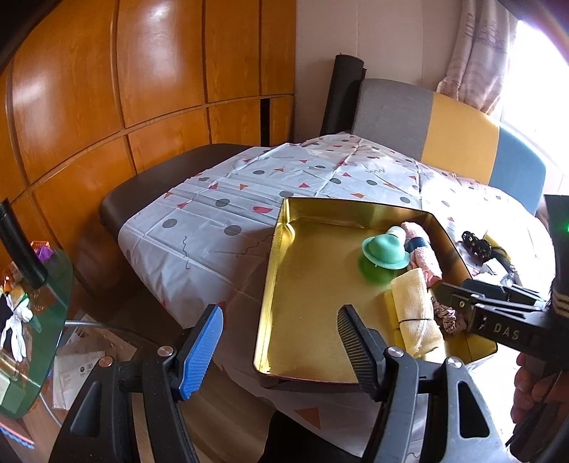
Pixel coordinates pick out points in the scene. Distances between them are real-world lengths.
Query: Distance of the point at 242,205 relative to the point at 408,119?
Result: 93.4 cm
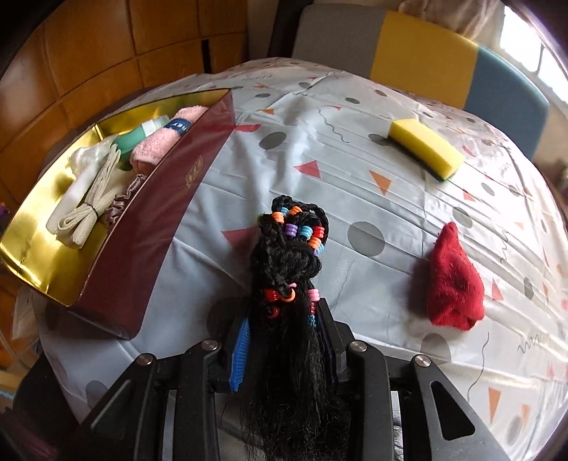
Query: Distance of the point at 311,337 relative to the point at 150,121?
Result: 27.6 cm
